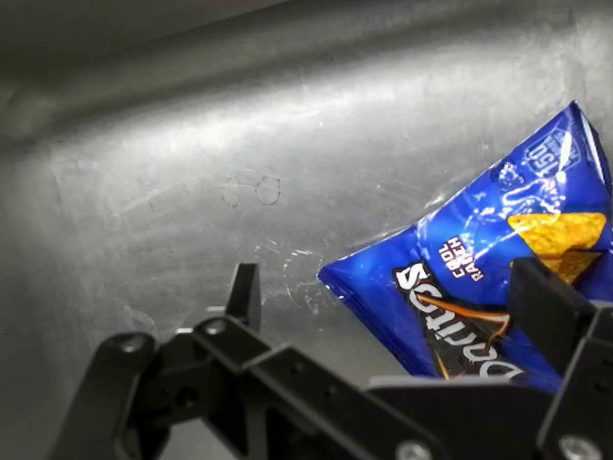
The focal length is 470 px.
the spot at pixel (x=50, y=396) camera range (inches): 11.5
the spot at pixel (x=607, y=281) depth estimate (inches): 8.3
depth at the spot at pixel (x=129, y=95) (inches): 11.0
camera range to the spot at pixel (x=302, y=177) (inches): 10.7
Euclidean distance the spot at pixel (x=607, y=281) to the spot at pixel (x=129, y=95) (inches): 10.7
